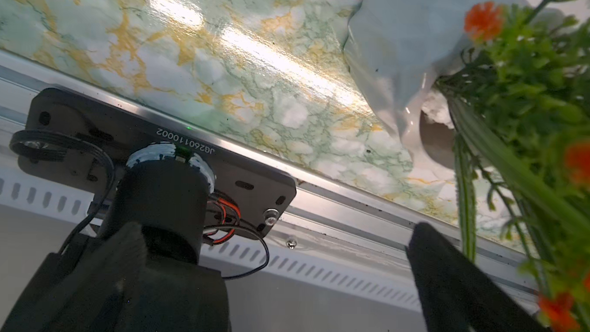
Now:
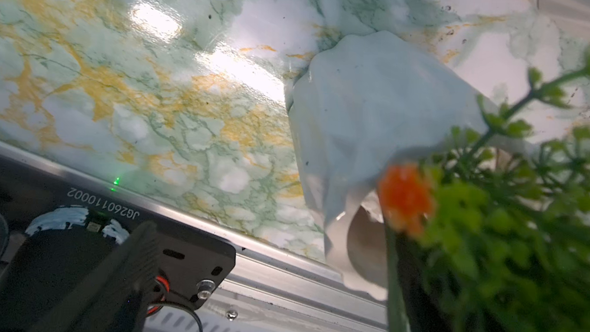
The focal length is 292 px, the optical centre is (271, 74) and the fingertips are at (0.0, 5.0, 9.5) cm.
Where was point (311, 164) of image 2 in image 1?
[381, 70]
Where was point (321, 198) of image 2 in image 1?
[392, 94]
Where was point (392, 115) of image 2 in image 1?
[454, 13]
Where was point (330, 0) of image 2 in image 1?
out of view
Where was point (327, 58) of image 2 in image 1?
out of view
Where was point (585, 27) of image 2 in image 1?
out of view
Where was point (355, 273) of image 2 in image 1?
[425, 155]
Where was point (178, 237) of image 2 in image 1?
[248, 169]
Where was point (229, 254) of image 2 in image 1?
[291, 184]
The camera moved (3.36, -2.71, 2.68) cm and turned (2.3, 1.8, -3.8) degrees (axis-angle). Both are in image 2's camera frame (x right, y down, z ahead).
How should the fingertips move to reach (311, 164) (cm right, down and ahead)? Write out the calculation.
Same point in image 1: (381, 70)
Lens distortion: small, but non-square pixels can throw off triangulation
Depth by eye ≈ 11.7 cm
Right of the camera ≈ 1.6 cm
Down from the camera ≈ 3.4 cm
From the fingertips = (right, down, depth) − fingertips = (1.6, 3.4, 11.7) − (0.0, 5.0, 9.5) = (1.6, -1.6, 2.2) cm
Between the fingers? no
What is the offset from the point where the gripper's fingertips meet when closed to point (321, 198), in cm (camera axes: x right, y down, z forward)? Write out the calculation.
Same point in image 1: (392, 94)
Lens distortion: small, but non-square pixels can throw off triangulation
Depth by eye ≈ 10.7 cm
Right of the camera ≈ 1.8 cm
Down from the camera ≈ 4.3 cm
From the fingertips = (right, down, depth) − fingertips = (1.8, 4.3, 10.7) − (0.0, 5.0, 9.5) = (1.8, -0.7, 1.2) cm
Between the fingers? maybe
